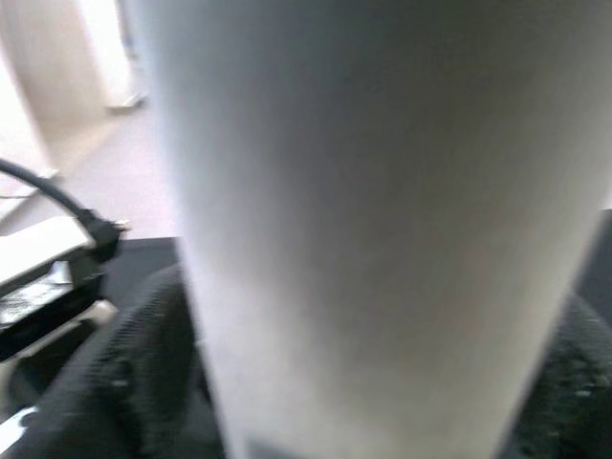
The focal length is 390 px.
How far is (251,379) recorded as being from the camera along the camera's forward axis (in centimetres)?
6.1

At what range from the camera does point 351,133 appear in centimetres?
4.1

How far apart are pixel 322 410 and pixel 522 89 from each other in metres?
0.051

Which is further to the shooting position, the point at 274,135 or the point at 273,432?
the point at 273,432

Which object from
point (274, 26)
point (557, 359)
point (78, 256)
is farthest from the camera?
point (78, 256)

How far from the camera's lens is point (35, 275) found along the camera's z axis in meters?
0.142

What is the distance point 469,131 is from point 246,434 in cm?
6.2

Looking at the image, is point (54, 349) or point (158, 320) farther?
point (54, 349)

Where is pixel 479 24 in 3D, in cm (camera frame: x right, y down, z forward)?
(1.6, -1.9, 3.6)

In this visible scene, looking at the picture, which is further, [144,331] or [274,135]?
[144,331]

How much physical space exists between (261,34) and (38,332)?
0.166 meters

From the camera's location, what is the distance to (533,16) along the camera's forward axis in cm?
3.5

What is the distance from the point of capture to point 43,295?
0.469ft

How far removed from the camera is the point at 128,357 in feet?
0.201

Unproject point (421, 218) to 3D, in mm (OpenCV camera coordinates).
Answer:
(14, -1, 45)

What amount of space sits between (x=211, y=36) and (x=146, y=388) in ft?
0.176

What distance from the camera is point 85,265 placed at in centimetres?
15.0

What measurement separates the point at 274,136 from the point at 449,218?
2.2 cm

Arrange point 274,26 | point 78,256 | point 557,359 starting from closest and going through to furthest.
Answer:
point 274,26 < point 557,359 < point 78,256

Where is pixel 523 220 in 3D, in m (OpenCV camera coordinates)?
(0.026, -0.001, 0.045)

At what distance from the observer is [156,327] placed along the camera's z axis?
0.066 meters

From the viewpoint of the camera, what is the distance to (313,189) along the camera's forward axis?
45 mm

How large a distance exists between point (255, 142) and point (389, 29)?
18 millimetres
